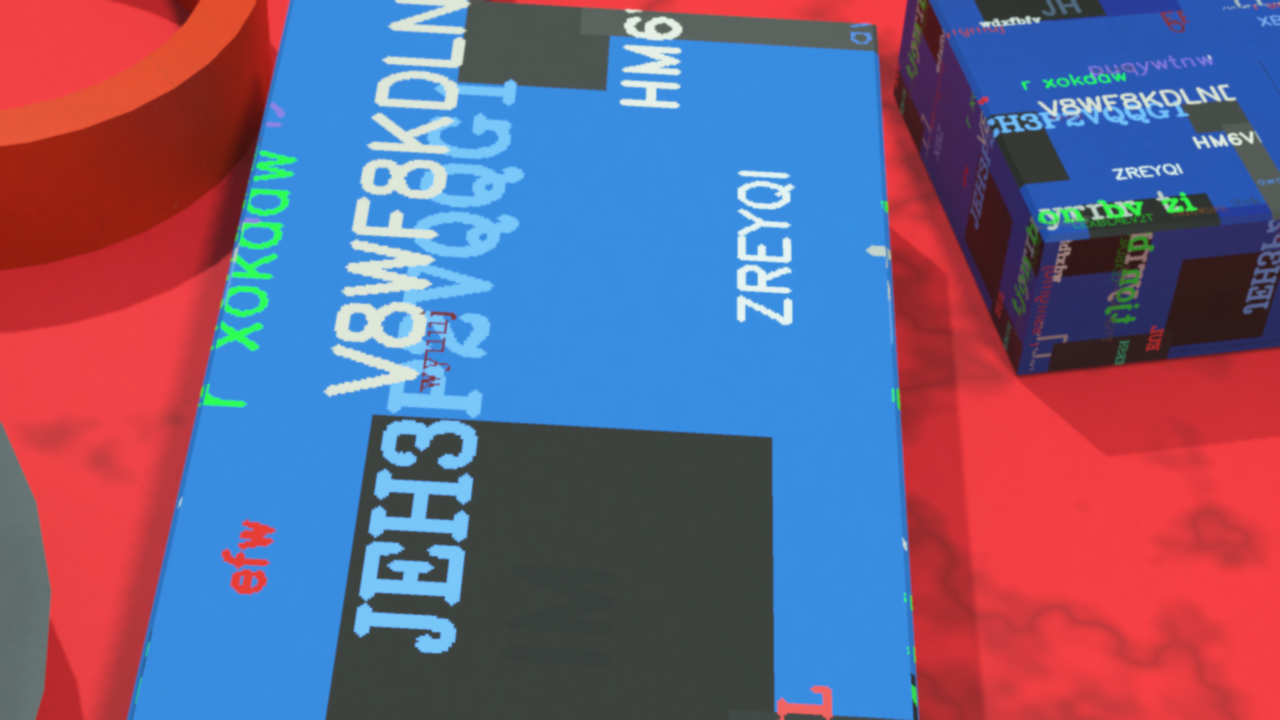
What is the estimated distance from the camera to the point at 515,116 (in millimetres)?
365

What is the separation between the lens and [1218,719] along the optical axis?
335 millimetres

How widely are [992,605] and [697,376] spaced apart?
5.6 cm

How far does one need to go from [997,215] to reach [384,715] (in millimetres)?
142

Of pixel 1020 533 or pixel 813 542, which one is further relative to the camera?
pixel 1020 533

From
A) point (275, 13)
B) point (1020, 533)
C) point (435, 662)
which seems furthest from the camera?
point (275, 13)

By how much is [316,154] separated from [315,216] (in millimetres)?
14

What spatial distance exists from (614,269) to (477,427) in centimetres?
3.5

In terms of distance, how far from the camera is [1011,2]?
40.3cm

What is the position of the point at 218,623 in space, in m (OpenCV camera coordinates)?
(-0.049, 0.031, 0.294)

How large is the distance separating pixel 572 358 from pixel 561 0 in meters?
0.133

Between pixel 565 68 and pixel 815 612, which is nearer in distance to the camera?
pixel 815 612

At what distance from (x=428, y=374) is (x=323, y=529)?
0.030 meters

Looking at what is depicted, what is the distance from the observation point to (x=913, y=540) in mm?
356

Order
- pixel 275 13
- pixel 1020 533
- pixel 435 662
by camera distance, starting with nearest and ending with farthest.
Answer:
pixel 435 662
pixel 1020 533
pixel 275 13

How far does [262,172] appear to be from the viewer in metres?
0.353

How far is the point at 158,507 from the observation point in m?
0.354

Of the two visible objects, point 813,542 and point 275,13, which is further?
point 275,13

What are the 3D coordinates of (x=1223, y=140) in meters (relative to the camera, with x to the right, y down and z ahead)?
(0.088, -0.033, 0.380)

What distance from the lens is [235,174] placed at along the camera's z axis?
1.335 feet

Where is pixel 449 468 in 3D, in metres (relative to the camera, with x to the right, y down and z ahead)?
(-0.024, 0.014, 0.313)

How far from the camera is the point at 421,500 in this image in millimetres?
309

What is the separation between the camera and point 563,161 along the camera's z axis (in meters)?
0.358
